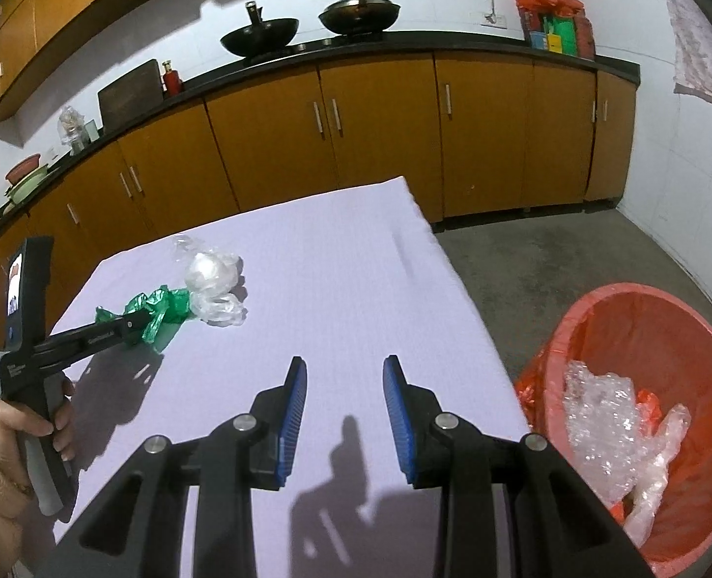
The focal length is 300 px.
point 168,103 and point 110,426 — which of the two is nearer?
point 110,426

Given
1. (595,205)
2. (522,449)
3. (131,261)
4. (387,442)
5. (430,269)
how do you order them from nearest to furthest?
(522,449), (387,442), (430,269), (131,261), (595,205)

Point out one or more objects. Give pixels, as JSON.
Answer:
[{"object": "red trash bin", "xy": [642, 404]}]

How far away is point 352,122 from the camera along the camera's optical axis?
2.844 ft

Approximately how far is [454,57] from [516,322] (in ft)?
2.87

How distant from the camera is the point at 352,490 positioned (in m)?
0.14

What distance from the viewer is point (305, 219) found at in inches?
14.70

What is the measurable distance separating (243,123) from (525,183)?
3.591 feet

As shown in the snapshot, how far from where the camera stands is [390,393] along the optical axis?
0.10 metres

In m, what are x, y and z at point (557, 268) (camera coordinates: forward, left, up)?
(0.943, -0.754, 0.076)

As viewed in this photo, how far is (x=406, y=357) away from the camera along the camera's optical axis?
0.20 meters

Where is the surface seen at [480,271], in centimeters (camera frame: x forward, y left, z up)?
(99.8, -43.8, 6.1)

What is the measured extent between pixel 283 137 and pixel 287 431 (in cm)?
97.8

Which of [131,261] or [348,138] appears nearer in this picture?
[131,261]

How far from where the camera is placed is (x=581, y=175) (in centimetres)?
103.2

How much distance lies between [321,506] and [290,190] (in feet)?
3.28

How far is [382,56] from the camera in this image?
2.389ft

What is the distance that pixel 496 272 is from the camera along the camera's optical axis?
0.98m
